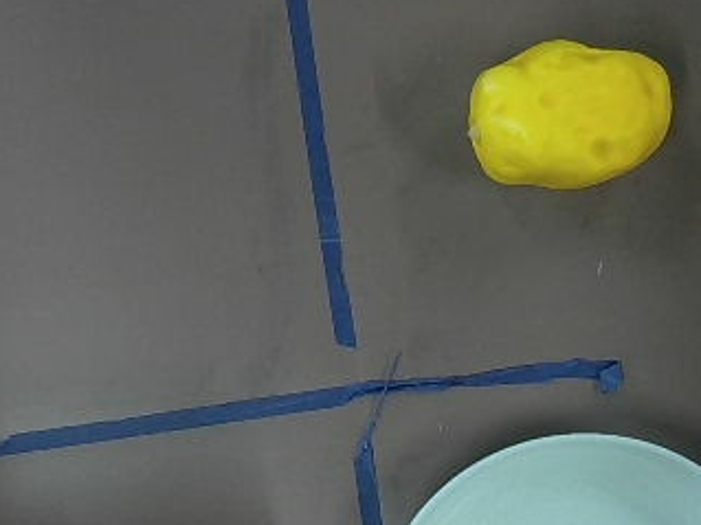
If you measured straight from pixel <170, 418> to pixel <390, 460> with a ruler, what would you get, in inches? Digits only. 4.4
If you measured straight from pixel <418, 174> to pixel <590, 471> with a ruler, what would you get, in inches? Digits only. 6.6
If you measured straight from pixel <506, 359> to pixel <29, 75> with a ruler, what would you get, in inches? Digits only. 10.7
